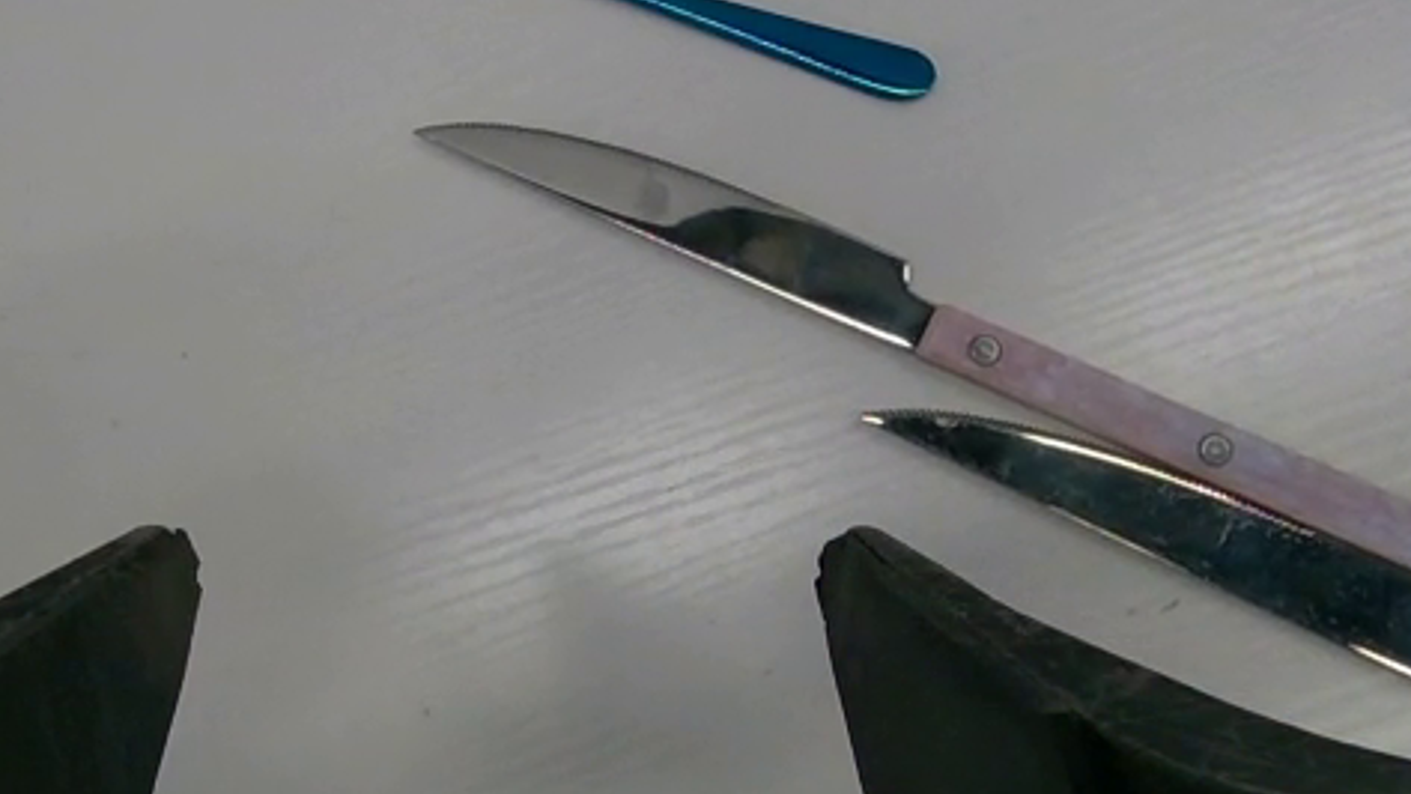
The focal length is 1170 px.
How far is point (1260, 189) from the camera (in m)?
0.230
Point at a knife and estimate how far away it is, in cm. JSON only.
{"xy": [1263, 559], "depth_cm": 21.9}
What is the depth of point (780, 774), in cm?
23.7
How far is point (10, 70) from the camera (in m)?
0.297
